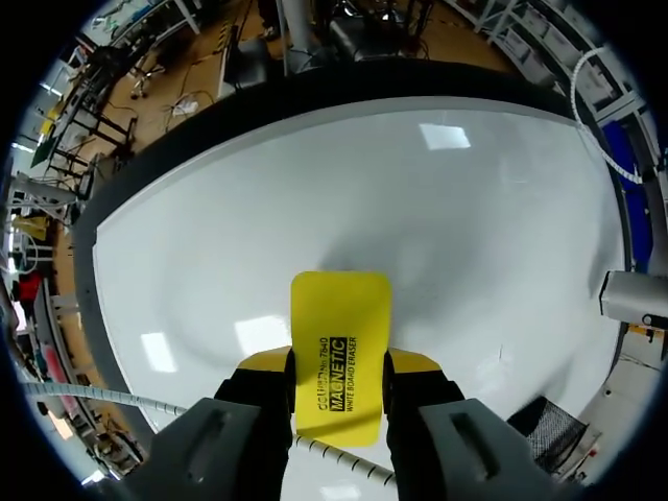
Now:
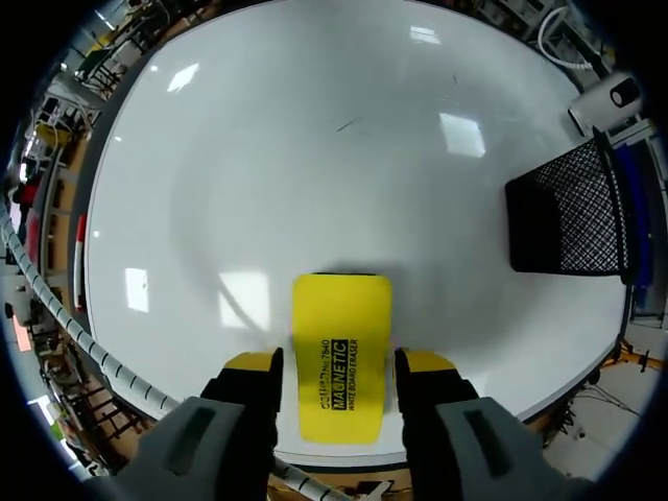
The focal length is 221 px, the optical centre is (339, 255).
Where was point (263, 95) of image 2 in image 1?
hidden
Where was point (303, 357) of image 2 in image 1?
moved
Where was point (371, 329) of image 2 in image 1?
moved
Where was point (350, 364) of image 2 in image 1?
moved
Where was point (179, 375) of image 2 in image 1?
out of view
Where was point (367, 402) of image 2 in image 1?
moved
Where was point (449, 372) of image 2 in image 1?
on the gripper
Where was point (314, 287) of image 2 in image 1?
moved
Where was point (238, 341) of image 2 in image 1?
out of view
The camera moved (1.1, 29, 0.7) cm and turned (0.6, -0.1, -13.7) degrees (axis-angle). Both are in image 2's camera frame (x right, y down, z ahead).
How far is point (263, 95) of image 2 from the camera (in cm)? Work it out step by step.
Same point in image 1: hidden, so can't triangulate
Depth by eye: about 13.9 cm
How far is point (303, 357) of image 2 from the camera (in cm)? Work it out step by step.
Same point in image 1: it moved, so can't triangulate
Depth by eye: about 9.1 cm
